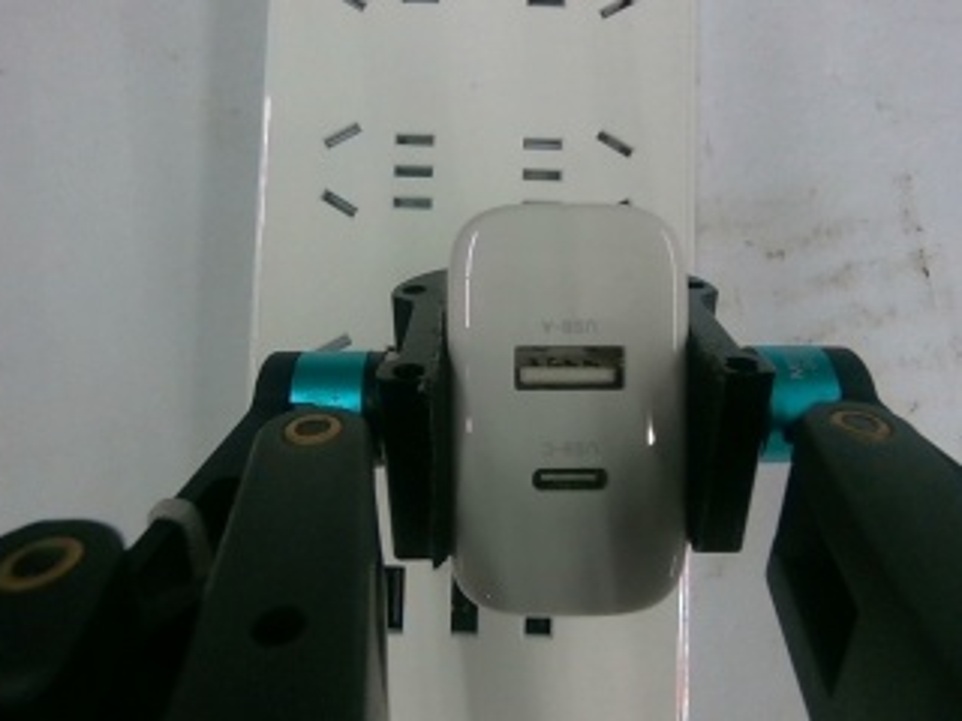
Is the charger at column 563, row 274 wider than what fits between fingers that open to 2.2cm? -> yes
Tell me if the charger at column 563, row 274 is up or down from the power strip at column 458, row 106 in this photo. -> down
